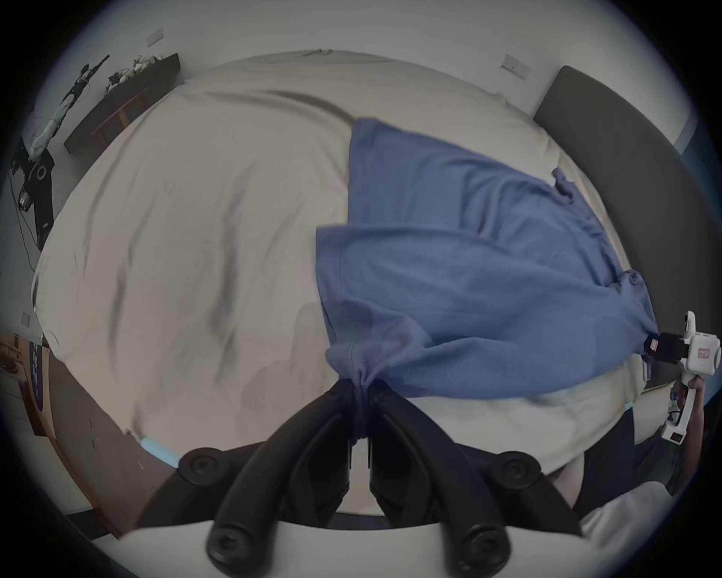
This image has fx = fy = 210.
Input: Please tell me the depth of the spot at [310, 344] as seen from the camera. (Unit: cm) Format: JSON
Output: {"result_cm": 15.4}
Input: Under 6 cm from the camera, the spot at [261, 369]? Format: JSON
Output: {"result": false}
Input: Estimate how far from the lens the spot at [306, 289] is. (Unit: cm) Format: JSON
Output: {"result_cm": 16.9}
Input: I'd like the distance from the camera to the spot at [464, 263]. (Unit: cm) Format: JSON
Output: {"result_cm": 18.5}
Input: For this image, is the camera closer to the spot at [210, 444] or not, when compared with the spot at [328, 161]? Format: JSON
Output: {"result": true}
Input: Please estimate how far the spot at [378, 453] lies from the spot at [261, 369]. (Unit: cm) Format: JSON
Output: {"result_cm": 10.5}
